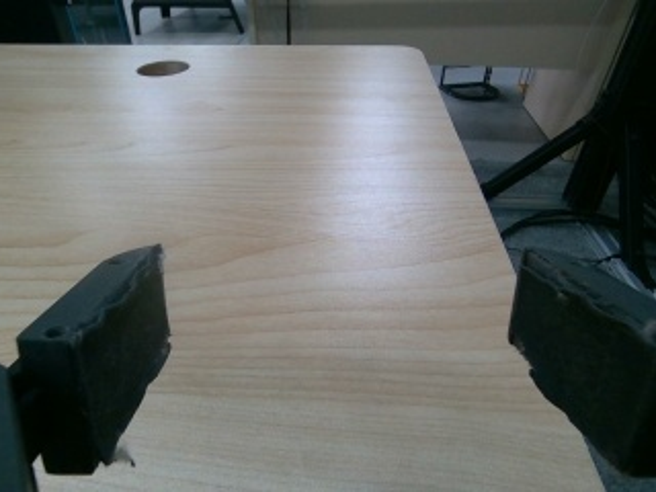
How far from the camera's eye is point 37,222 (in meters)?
0.215

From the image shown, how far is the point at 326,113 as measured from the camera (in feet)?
1.072

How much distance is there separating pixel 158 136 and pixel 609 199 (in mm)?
1488

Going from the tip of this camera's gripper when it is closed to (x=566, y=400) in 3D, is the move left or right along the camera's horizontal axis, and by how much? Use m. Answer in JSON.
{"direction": "right", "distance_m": 0.040}

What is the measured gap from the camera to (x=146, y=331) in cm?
8.2

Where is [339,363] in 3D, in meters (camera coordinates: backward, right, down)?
(-0.156, 0.004, 0.041)

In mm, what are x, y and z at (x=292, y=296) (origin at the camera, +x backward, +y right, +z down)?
(-180, -15, 20)

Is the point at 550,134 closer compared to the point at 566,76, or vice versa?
the point at 566,76

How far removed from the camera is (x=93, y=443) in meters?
0.065

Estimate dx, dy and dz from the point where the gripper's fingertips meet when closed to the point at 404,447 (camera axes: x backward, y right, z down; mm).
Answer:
(-21, 20, 53)

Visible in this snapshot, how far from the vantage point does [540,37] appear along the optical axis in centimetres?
142.7

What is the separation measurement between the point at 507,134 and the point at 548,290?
6.520ft

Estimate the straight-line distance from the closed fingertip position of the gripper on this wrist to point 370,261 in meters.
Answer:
0.087

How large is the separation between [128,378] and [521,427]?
119 millimetres

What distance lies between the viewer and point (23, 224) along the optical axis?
0.214 m

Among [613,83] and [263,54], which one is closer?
[263,54]

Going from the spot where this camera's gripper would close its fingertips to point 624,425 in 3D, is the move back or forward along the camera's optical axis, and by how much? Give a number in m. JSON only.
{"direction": "back", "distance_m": 0.043}

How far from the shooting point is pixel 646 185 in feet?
3.869

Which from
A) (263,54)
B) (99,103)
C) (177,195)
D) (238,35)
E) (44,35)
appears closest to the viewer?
(177,195)

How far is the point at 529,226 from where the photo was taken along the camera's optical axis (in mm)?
1352

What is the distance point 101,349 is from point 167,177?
202mm

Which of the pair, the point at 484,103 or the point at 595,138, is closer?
the point at 595,138

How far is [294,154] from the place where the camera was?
0.276m

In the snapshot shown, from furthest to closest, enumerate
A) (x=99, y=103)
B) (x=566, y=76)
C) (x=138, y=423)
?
(x=566, y=76) → (x=99, y=103) → (x=138, y=423)

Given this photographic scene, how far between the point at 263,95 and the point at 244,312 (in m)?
0.236

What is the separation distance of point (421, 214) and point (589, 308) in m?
0.156

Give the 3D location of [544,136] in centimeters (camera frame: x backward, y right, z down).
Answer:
(-187.5, 88.4, -45.1)
